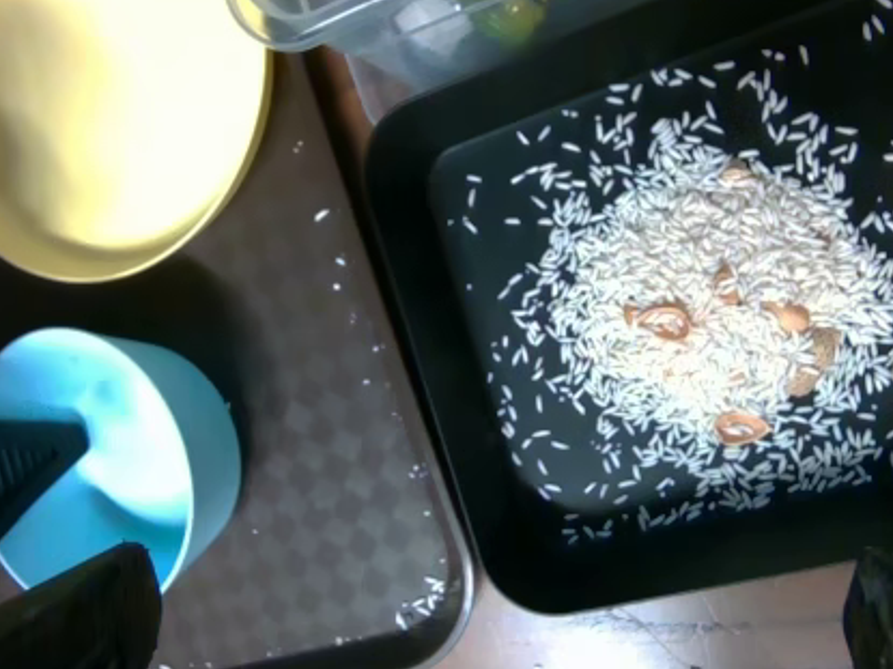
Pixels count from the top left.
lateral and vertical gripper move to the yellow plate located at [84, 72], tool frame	Left 18.4 centimetres / up 5.7 centimetres.
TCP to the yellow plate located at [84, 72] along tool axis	25.9 centimetres.
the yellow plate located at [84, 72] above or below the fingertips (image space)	Above.
